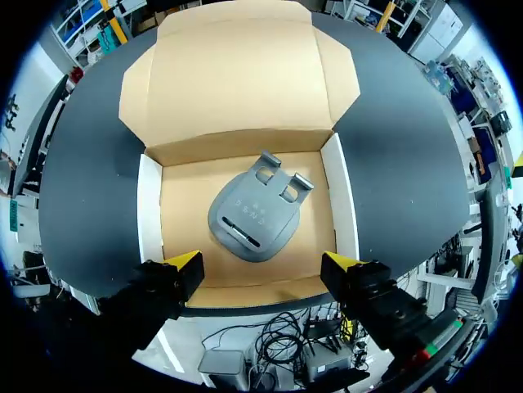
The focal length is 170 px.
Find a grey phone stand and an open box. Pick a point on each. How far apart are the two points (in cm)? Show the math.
Grey phone stand: pixel (255, 216), depth: about 14.9 cm
Open box: pixel (149, 205), depth: about 14.7 cm
Offset across the image: about 10.8 cm
Depth offset = 14.9 - 14.7 = 0.2 cm
Distance = sqrt(offset across the image^2 + depth offset^2) = sqrt(10.8^2 + 0.2^2) = 10.8 cm
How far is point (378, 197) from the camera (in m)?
0.18
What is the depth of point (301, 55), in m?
0.13
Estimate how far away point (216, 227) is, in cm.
15.4
